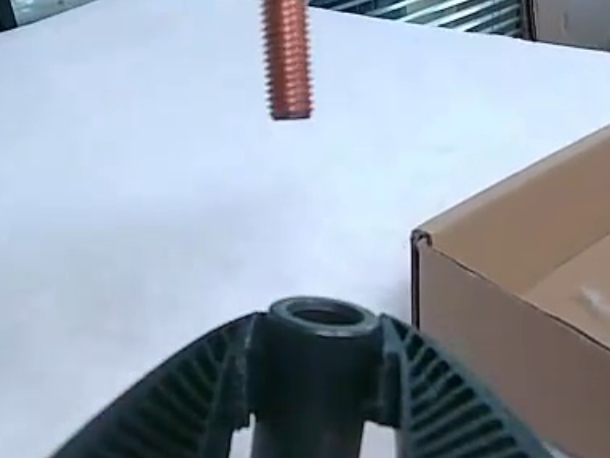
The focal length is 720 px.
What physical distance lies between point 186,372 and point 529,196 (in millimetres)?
135

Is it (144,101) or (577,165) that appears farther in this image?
(144,101)

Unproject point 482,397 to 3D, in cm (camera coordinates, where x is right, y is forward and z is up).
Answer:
(2.5, 10.1, -2.4)

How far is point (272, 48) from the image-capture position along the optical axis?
14.1cm

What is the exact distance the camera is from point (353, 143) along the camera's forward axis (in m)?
0.36

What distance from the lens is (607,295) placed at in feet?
0.73

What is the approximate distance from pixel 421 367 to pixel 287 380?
0.85 inches

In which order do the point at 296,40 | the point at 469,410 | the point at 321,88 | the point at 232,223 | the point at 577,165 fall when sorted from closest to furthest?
the point at 469,410
the point at 296,40
the point at 577,165
the point at 232,223
the point at 321,88

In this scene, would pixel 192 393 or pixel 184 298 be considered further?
pixel 184 298

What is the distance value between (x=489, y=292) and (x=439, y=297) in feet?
0.07

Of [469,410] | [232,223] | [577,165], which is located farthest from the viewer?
[232,223]

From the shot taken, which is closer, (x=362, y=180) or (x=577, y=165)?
(x=577, y=165)

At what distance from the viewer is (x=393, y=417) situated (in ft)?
0.37

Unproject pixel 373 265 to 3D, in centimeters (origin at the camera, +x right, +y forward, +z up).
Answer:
(2.5, 26.5, -1.3)

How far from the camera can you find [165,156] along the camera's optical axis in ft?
1.21

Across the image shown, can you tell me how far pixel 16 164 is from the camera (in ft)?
1.24

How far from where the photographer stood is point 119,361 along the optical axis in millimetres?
234

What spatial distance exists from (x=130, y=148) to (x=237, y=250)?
12.8 cm

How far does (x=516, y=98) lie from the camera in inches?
15.22

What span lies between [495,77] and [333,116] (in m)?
0.10

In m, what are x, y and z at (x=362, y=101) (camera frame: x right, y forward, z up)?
(0.033, 0.408, 0.072)

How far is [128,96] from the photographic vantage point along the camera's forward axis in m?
0.45

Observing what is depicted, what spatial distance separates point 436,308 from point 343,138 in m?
0.18
